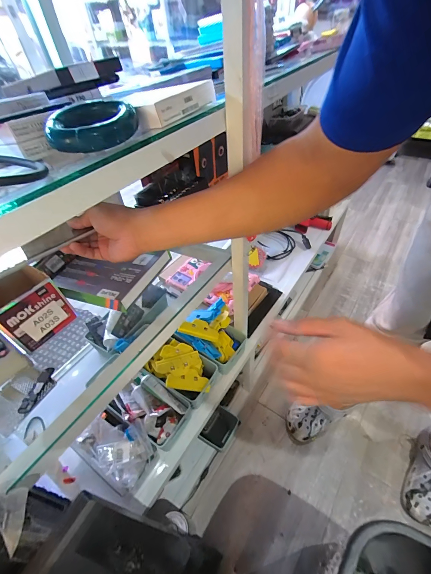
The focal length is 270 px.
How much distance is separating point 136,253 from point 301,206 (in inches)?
8.87

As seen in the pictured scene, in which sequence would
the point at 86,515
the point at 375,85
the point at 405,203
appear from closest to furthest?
the point at 375,85, the point at 86,515, the point at 405,203

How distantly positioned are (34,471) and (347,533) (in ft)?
2.582

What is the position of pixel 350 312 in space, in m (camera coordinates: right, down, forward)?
(0.568, 0.108, 1.136)

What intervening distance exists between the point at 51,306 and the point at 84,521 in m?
0.289

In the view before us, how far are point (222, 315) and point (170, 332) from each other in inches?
11.24

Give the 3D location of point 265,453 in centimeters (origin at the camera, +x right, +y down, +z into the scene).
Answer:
(15.5, 51.5, 83.2)

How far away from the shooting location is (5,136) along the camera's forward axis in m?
0.251

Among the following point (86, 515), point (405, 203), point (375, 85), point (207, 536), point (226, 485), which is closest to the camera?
point (375, 85)

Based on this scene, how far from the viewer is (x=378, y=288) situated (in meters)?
1.229

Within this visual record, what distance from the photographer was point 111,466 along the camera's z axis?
1.639 feet

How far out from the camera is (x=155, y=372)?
0.618 metres

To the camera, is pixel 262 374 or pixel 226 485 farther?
pixel 262 374

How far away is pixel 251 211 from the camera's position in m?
0.331

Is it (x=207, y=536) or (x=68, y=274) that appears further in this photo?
(x=207, y=536)

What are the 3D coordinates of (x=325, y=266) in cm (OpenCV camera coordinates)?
(52.8, -9.8, 129.3)

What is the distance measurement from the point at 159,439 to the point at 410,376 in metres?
0.489

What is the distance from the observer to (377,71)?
20.4cm

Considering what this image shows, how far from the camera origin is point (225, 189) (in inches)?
13.34

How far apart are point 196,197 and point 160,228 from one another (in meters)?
0.063

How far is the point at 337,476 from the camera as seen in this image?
780 mm

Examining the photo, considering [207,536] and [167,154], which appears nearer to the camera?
[167,154]

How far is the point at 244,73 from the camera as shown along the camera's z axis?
0.309 meters
